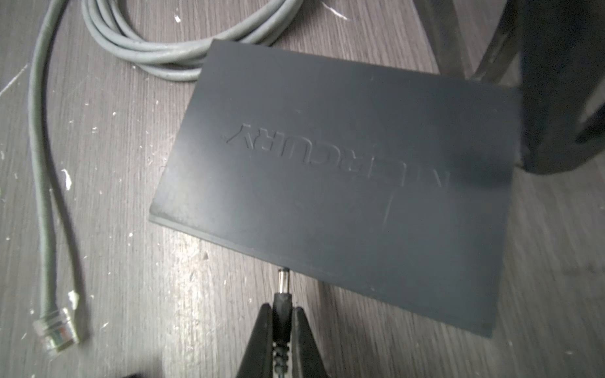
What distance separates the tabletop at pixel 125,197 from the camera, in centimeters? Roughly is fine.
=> 14 cm
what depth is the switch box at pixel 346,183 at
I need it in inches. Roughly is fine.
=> 4 in
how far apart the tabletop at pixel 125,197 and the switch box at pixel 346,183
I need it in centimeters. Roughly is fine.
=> 14 cm
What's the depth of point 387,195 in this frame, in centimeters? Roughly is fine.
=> 10 cm
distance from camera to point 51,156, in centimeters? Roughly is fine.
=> 15 cm
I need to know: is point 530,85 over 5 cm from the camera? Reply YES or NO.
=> YES
